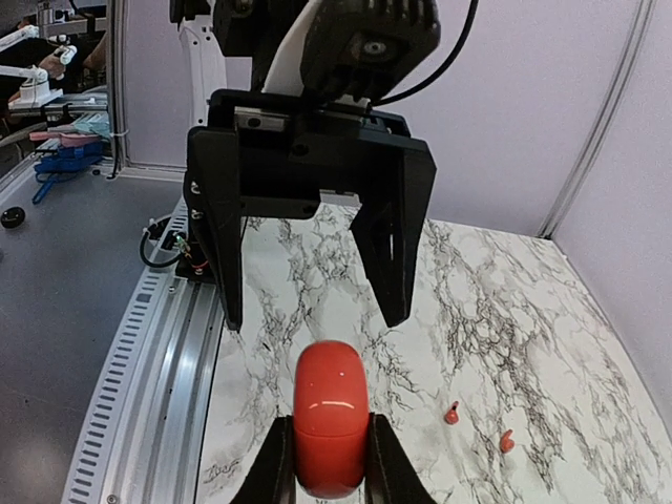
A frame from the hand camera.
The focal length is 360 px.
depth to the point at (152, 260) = 48 cm.
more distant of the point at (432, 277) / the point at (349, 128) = The point at (432, 277).
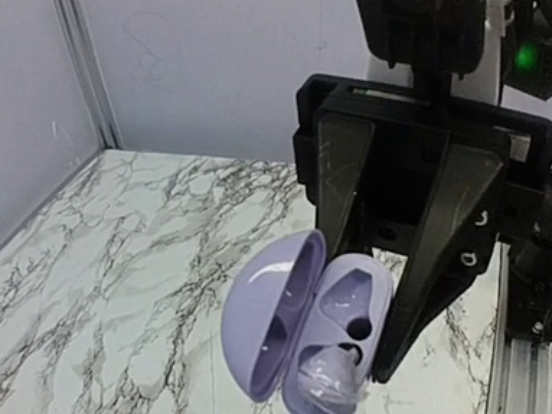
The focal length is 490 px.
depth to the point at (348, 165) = 16 cm.
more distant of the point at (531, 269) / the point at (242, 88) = The point at (242, 88).
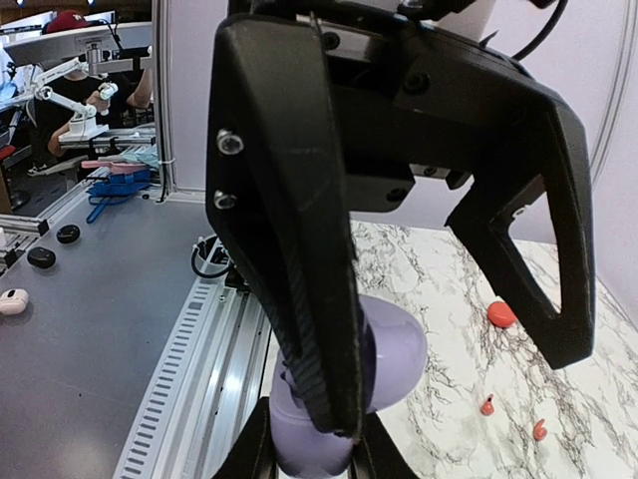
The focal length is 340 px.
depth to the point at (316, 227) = 5 cm.
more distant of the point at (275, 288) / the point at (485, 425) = The point at (485, 425).
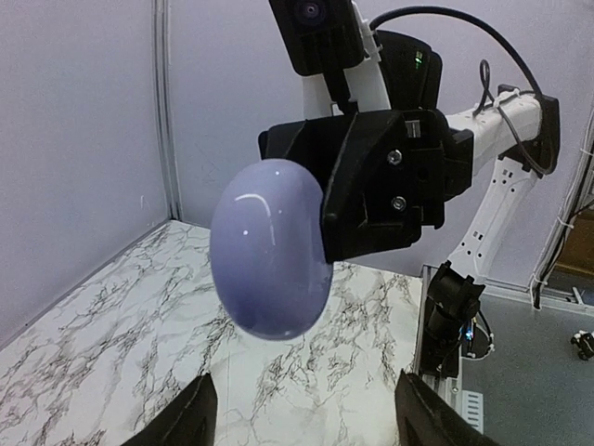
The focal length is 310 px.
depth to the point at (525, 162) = 36 cm.
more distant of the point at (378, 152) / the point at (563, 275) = The point at (563, 275).
